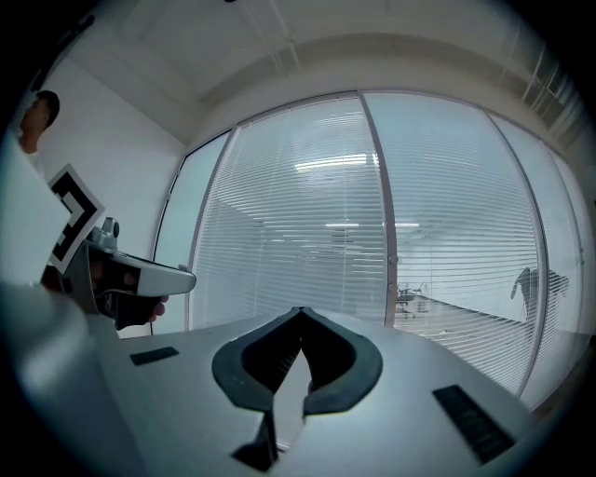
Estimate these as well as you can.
Where along the depth axis is pixel (308, 211), counting from the camera in cm?
60.8 cm

What distance is pixel (202, 266) from the camera at in cm?
75.6 cm

Which one's nearer, pixel (287, 117) or pixel (268, 309)?
pixel (268, 309)

How far is it from pixel (268, 309) over to pixel (378, 142) in cm?
94.7 cm

Pixel (287, 117) and pixel (202, 266): distance in cm?
121.3 cm

From this vantage point, how far off is pixel (326, 220) in cm?
57.3 cm

